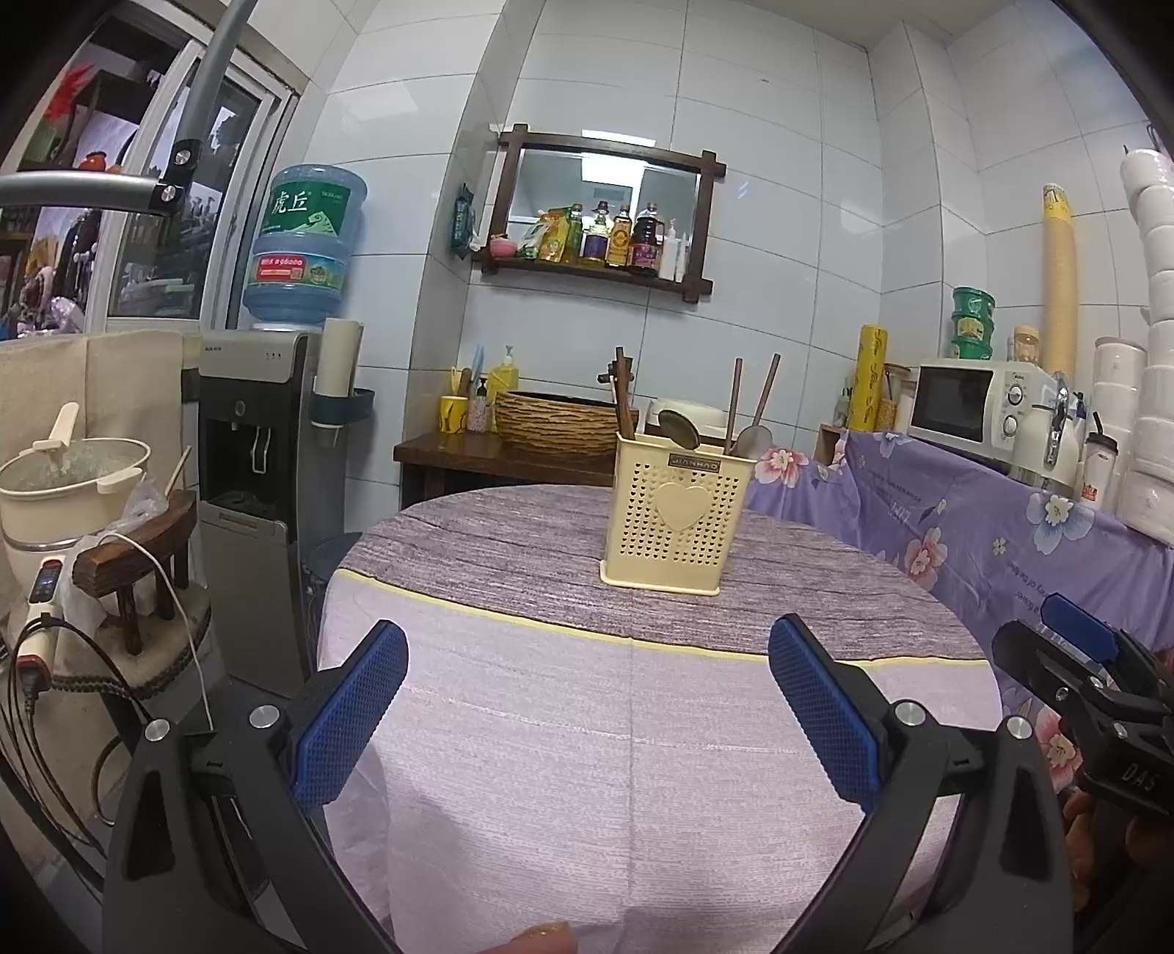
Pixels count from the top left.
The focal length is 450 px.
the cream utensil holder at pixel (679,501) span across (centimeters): 13.2
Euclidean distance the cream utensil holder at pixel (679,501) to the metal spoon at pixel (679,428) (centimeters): 7.3
